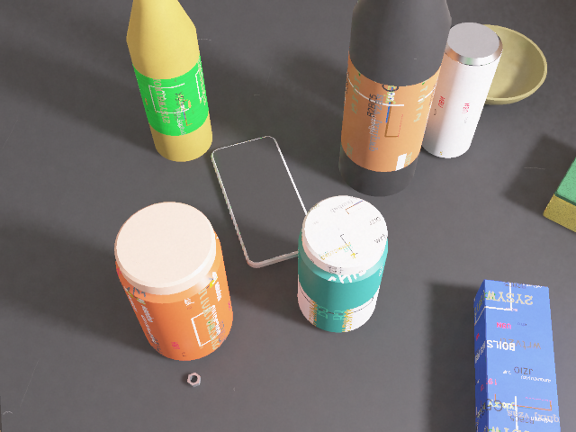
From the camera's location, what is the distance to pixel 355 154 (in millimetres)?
610

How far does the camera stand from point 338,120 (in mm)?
702

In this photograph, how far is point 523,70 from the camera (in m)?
0.727

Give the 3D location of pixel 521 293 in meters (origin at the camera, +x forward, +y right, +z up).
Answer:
(0.545, 0.191, -0.064)

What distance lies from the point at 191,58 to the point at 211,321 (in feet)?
0.747

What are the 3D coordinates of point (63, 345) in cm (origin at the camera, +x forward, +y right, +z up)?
(56.5, -19.0, -11.0)

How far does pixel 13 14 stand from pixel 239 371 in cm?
53.0

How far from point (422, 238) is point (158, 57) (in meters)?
0.287

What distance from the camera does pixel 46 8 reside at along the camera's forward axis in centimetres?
80.4

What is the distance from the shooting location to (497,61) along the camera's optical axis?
572 millimetres

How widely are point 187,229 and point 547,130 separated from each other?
0.418 m

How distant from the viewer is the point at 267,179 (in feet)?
2.130

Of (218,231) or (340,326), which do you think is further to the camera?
(218,231)

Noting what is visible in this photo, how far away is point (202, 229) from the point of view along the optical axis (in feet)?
1.545

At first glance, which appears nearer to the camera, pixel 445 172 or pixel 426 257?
pixel 426 257

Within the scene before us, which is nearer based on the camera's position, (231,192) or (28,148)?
(231,192)

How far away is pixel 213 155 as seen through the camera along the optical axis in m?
0.666
